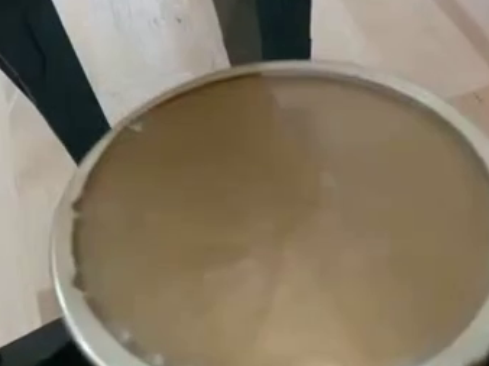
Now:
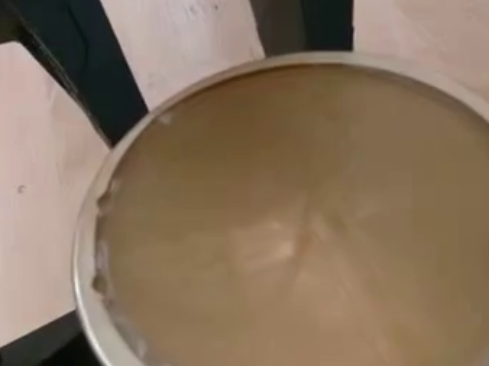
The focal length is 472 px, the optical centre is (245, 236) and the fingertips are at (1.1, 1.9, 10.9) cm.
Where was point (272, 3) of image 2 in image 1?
[233, 13]
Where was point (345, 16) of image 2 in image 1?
[302, 29]
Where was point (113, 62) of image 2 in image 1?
[71, 75]
